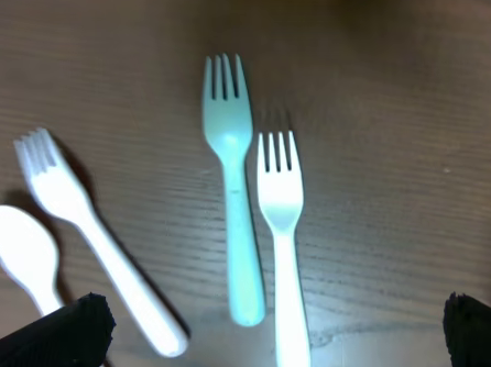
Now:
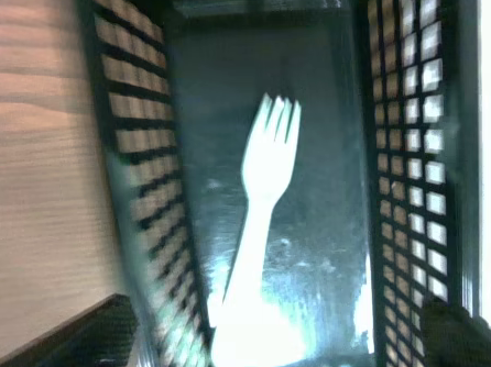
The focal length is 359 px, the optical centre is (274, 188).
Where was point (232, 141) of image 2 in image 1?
out of view
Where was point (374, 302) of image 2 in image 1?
out of view
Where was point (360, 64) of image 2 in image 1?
out of view
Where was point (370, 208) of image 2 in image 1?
out of view
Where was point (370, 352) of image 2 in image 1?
out of view
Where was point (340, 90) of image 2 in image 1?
out of view
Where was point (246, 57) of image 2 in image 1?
out of view
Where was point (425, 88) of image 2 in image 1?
out of view
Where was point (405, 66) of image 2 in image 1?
out of view
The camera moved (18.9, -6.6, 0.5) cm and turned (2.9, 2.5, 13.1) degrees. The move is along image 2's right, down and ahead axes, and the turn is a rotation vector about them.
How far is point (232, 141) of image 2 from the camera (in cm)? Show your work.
Match in image 1: out of view, so can't triangulate
Depth ≈ 19.6 cm
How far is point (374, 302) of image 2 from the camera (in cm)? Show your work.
Match in image 1: out of view, so can't triangulate
Depth ≈ 21.7 cm
